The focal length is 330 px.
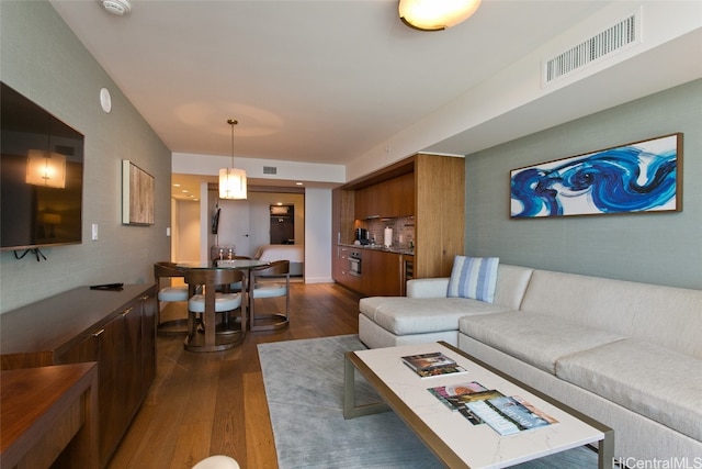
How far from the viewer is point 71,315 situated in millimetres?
1493

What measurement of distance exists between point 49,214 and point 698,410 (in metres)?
3.01

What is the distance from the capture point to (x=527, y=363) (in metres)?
2.11

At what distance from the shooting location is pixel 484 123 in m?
2.93

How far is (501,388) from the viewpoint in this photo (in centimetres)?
158

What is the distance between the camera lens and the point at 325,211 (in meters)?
7.50

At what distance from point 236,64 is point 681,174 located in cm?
321

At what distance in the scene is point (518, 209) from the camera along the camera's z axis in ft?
11.2

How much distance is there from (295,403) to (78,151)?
2065mm

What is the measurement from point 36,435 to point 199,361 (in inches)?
93.2

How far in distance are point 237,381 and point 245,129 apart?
115 inches

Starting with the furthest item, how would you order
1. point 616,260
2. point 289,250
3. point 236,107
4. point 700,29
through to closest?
point 289,250 > point 236,107 > point 616,260 > point 700,29

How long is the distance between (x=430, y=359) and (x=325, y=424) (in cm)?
76

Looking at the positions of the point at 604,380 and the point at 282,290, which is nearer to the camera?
the point at 604,380

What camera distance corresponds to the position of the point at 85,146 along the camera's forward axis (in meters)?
2.17

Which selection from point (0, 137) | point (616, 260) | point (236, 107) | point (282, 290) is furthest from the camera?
point (282, 290)

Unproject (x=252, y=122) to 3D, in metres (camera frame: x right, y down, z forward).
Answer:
(-1.16, -1.32, 3.84)

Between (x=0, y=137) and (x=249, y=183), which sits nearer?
(x=0, y=137)

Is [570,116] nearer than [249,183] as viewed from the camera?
Yes

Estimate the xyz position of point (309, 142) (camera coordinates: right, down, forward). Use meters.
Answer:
(-0.60, -1.33, 4.72)

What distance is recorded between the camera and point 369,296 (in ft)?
17.9

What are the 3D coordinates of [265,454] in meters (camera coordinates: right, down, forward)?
(-0.45, 1.17, 1.74)

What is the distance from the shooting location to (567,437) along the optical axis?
1.19 metres
